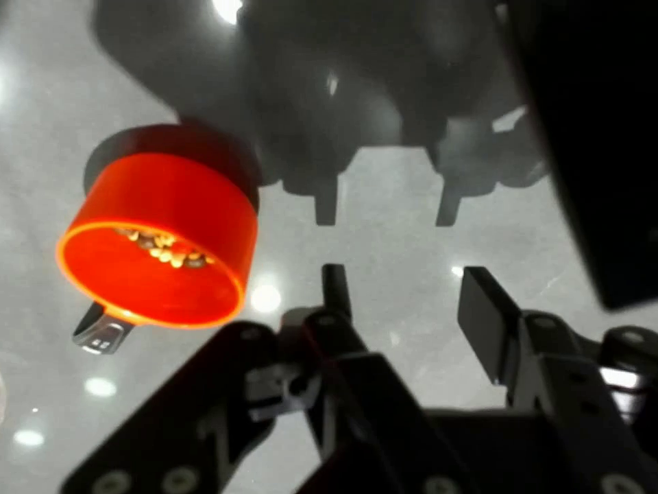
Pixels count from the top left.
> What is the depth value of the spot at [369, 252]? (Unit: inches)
That's 8.4 inches.
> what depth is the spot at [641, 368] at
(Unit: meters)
Depth: 0.114 meters.
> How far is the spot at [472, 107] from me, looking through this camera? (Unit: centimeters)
Looks like 17.4 centimeters.
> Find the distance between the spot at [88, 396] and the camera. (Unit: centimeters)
Depth: 27.2 centimeters.
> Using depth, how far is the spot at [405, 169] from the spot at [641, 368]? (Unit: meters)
~0.102 meters
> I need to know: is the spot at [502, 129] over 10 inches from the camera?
no
